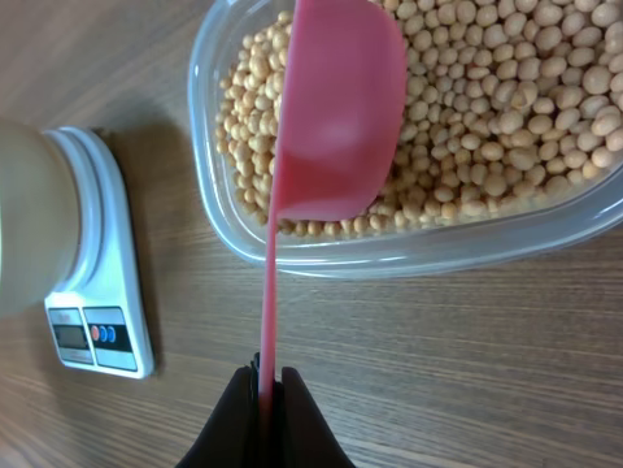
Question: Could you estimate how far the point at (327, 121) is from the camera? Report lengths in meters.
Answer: 0.108 m

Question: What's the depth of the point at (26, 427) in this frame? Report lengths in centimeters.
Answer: 50.9 cm

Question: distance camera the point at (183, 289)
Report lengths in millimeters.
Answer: 306 mm

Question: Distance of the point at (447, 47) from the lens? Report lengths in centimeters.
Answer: 15.2 cm

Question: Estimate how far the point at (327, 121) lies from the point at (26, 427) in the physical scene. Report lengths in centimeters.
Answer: 61.7 cm

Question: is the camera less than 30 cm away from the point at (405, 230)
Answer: Yes

